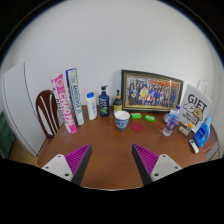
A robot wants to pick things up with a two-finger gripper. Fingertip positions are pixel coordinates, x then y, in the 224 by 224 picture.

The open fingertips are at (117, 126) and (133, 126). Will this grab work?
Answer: No

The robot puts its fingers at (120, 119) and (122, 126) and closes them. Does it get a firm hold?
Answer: Yes

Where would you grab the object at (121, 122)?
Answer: [[114, 121], [129, 122]]

